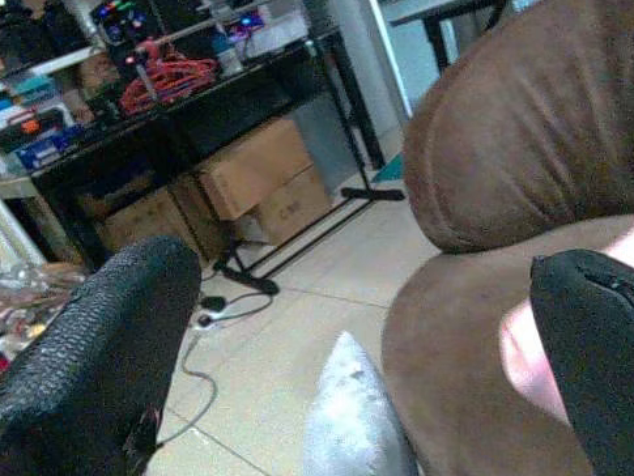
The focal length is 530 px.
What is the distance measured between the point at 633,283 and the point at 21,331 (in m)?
1.78

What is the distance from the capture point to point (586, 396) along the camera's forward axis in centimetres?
8.7

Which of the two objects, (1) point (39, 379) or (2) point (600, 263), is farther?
(2) point (600, 263)

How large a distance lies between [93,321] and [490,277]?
0.71 metres

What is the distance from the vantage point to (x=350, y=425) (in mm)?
633

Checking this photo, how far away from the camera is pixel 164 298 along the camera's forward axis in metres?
0.08

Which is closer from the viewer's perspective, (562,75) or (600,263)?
(600,263)

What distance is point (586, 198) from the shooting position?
78.8 centimetres

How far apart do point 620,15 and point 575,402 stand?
79.7cm

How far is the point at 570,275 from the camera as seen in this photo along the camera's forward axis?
0.286 ft

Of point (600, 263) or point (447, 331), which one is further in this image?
point (447, 331)

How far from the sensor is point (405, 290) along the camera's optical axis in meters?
0.82

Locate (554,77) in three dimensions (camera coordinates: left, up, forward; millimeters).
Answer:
(-343, 232, 759)

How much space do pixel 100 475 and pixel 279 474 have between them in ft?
3.71

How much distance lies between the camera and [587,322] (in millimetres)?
83

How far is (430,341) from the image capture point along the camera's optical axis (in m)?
0.67

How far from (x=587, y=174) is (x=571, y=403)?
774 mm

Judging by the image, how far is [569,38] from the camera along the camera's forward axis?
0.75 metres

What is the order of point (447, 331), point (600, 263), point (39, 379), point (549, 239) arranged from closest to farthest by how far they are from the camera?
point (39, 379) → point (600, 263) → point (447, 331) → point (549, 239)

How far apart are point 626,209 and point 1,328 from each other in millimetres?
1642

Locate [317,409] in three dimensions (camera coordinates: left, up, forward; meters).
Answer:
(0.001, -0.225, 0.704)

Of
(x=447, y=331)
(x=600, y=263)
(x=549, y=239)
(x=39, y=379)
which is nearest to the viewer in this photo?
(x=39, y=379)

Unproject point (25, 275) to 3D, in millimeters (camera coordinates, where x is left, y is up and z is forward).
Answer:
(872, -110, 1589)
